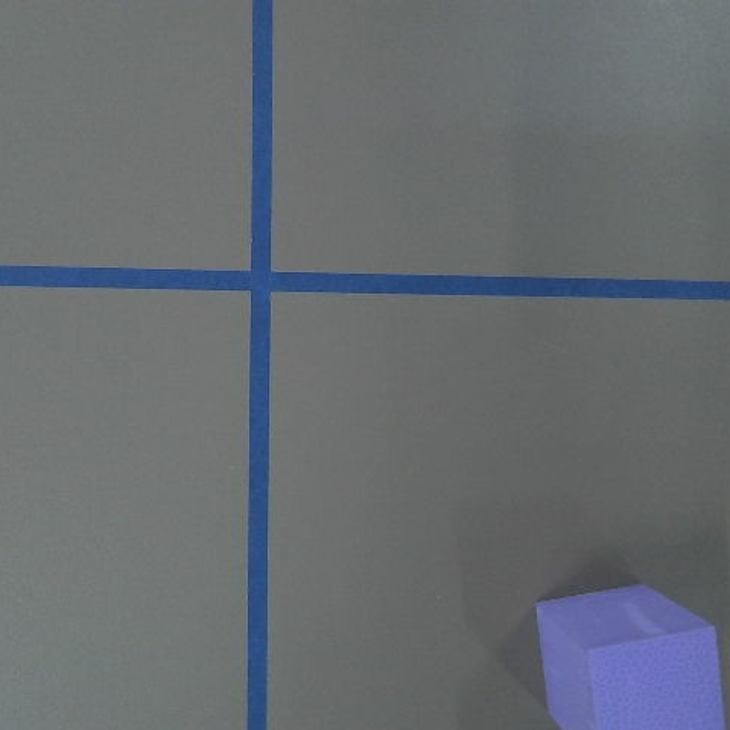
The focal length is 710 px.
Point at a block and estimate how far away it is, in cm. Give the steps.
Location: (631, 662)
Opposite edges: (544, 669), (717, 654)
Apparent size = sqrt((717 - 544)^2 + (669 - 654)^2) = 174 px
Actual size ≈ 8.0 cm
Distance = focal length * actual size / apparent size = 710 * 8.0 / 174 = 32.6 cm
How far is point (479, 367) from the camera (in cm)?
36.6
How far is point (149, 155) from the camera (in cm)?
34.9
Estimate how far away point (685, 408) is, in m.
0.38
